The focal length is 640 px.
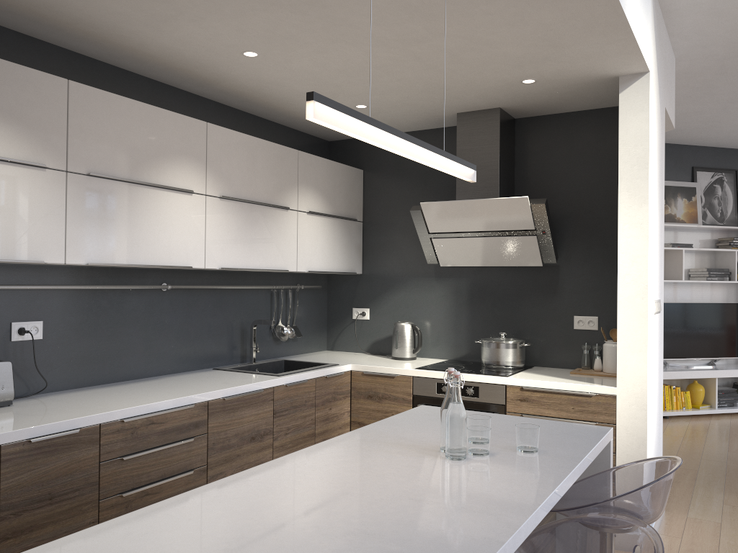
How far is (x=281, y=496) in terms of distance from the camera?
160cm

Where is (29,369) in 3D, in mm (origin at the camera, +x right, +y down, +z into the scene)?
(-1556, 428, 2933)

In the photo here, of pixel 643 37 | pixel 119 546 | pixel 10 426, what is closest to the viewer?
pixel 119 546

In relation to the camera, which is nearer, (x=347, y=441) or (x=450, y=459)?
(x=450, y=459)

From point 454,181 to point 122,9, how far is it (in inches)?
98.8

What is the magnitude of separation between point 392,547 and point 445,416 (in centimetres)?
71

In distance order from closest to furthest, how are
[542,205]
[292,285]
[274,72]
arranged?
[274,72] < [542,205] < [292,285]

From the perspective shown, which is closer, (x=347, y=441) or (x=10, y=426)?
(x=347, y=441)

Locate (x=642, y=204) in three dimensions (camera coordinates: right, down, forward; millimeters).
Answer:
(1421, -376, 3320)

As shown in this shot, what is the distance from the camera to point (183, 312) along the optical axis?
3735 millimetres

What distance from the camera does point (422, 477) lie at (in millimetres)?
1768

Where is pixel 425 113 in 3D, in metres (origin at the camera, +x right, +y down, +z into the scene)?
(0.37, -1.07, 4.18)

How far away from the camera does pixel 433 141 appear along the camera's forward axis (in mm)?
4583

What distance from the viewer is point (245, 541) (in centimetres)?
132

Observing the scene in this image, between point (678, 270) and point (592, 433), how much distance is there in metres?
5.30

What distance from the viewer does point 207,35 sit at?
2.90 meters

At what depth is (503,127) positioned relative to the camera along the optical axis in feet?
13.4

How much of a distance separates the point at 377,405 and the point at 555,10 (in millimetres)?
2531

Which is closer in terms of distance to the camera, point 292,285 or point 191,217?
point 191,217

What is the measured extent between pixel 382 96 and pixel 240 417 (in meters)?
2.02

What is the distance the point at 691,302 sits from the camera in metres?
7.24

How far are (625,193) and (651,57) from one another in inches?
28.4

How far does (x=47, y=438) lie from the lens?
2353 millimetres
